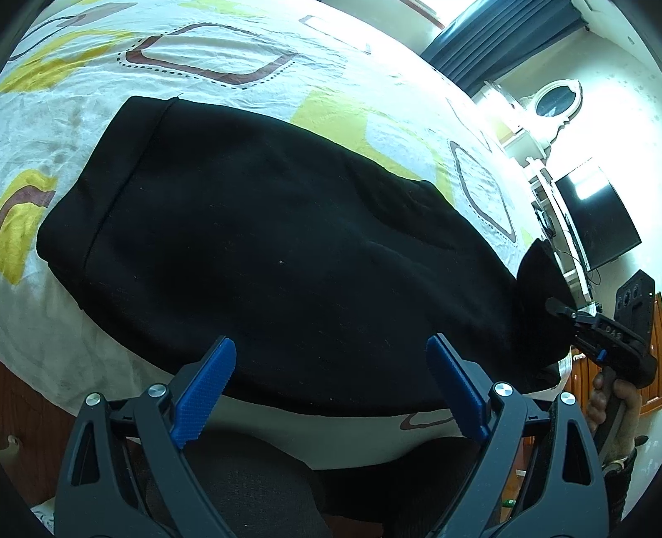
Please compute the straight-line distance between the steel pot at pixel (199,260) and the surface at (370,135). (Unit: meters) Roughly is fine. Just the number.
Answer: No steel pot in view.
Of the two, the surface at (234,100) and the surface at (307,76), which is closest to the camera?
Answer: surface at (234,100)
Give the pixel coordinates of a bed.
Answer: (248,52)
Estimate depth: the surface at (418,250). (Unit: meters) Roughly is fine. Just the number.
Answer: 0.23
Where in the image do you see any black pants, and how far from the camera (in meters)?
Answer: (269,248), 0.14 m
